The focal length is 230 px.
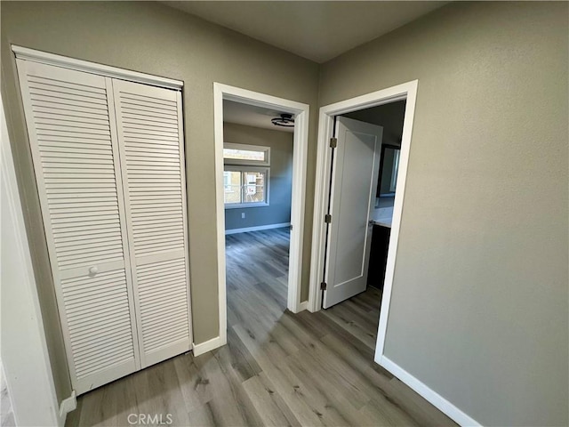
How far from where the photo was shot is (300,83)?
1961mm

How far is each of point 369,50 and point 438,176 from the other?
1.04 metres

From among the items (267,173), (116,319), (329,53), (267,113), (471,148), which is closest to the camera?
(471,148)

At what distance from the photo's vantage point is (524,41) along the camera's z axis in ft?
3.46

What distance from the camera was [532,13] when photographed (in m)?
1.03

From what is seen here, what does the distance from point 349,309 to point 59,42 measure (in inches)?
117

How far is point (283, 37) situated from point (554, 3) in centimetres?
138

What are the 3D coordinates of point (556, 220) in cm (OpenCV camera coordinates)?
(121, 3, 102)

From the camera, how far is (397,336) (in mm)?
1703

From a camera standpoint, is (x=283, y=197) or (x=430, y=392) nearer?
(x=430, y=392)

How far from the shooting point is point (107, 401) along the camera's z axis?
1469 millimetres

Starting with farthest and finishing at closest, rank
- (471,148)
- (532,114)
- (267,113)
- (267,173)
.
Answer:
(267,173)
(267,113)
(471,148)
(532,114)

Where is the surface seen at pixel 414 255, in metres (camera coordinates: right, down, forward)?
(0.87, 0.28, 1.55)

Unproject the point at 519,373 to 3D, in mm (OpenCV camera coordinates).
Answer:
(1201, 815, 1183)

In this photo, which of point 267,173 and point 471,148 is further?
point 267,173

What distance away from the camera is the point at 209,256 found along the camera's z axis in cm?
176

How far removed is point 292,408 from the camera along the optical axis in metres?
1.47

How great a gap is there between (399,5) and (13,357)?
2589 mm

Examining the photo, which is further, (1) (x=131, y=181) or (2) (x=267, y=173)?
(2) (x=267, y=173)

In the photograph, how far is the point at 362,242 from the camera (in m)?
2.65

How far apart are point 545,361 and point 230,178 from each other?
202 inches

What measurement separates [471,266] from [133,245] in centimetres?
203

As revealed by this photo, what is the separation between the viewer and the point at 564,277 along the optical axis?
3.36 feet
